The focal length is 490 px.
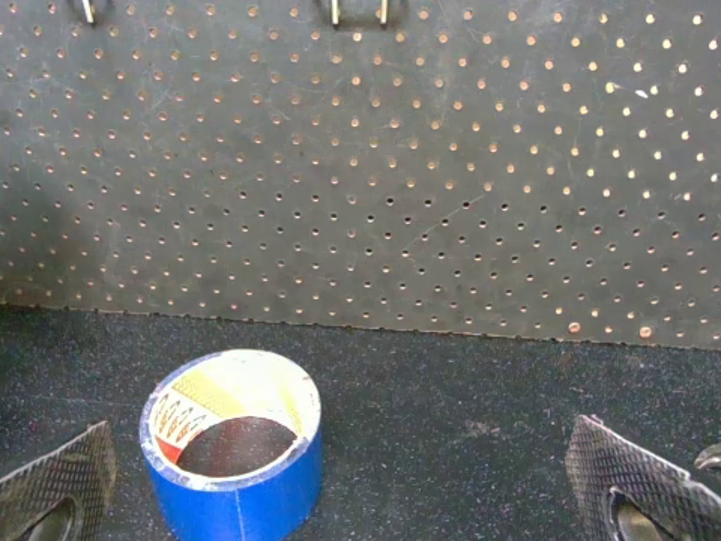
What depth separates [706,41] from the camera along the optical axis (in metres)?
0.28

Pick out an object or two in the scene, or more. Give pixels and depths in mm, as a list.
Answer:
- tape roll (233, 442): 285 mm

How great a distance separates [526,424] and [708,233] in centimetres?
17.7

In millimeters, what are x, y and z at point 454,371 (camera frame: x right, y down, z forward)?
(65, 71, 345)

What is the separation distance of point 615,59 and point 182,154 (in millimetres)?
278

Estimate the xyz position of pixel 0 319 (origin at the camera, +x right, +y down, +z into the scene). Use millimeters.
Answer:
(-291, 39, 384)

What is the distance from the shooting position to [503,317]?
37.1 centimetres

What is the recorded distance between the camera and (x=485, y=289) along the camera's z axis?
1.189 feet

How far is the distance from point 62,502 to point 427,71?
0.29 meters

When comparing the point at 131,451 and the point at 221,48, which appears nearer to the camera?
the point at 131,451

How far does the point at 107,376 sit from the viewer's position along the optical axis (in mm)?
330

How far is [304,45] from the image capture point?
0.984ft

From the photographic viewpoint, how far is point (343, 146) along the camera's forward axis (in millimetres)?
325

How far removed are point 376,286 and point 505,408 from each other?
4.83 inches

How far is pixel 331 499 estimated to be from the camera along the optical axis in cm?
25.5

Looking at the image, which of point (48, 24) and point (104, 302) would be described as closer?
point (48, 24)

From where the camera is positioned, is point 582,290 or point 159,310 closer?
point 582,290

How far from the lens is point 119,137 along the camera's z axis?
1.101 ft
